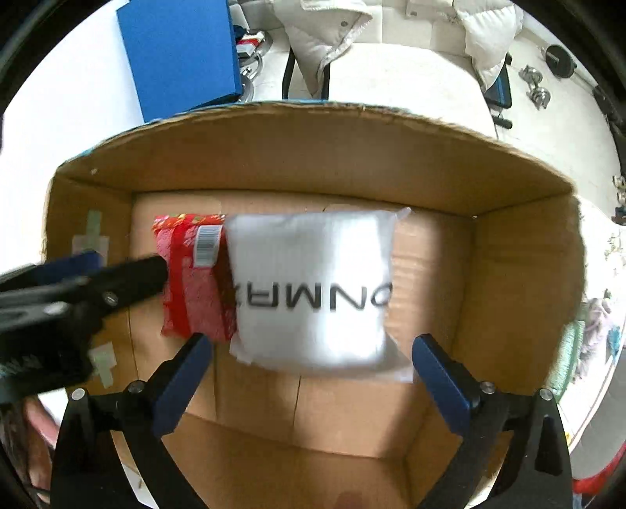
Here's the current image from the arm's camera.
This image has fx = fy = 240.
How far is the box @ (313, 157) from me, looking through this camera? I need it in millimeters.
99 millimeters
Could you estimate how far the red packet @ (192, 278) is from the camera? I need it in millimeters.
147 millimeters
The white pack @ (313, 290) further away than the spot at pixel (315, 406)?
No
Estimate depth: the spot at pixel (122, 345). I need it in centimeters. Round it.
19 centimeters
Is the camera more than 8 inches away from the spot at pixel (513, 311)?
No
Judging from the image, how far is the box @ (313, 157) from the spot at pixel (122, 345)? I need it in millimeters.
261 millimeters
